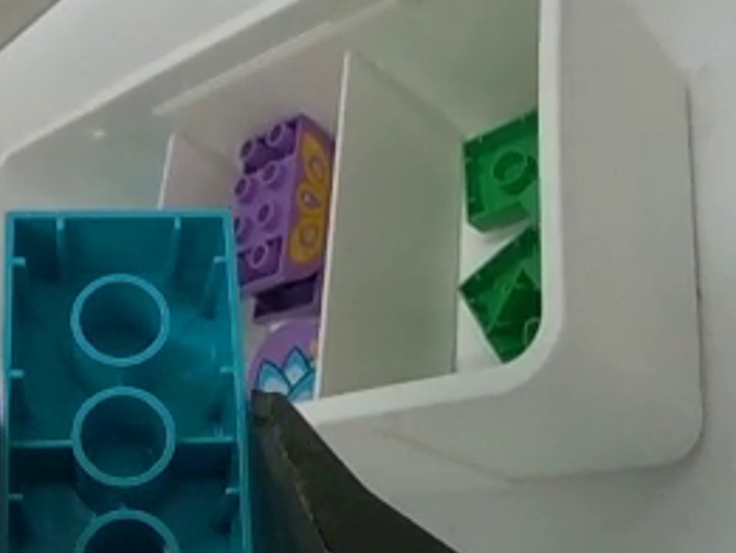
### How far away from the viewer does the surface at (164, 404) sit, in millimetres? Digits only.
146

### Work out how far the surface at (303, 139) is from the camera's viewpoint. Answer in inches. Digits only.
15.4

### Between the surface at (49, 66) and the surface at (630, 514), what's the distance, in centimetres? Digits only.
47.4

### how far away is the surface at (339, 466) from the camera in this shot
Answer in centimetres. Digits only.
11.5

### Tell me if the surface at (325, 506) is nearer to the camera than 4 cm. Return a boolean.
false

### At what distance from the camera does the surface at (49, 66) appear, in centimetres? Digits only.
66.0

